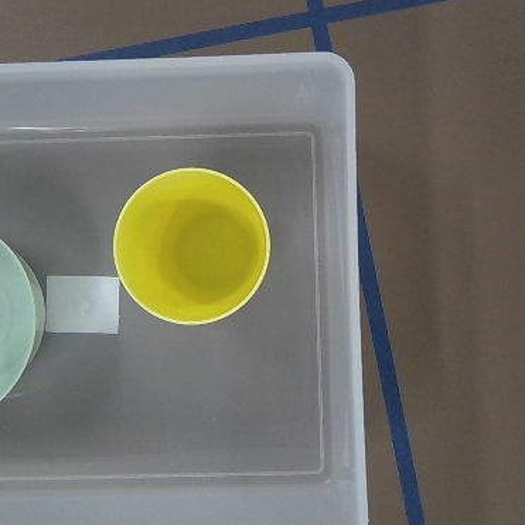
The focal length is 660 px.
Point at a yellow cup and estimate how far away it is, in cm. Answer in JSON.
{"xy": [193, 234], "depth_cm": 39.7}
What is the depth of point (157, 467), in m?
0.40
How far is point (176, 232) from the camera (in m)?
0.39
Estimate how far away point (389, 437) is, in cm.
39.5
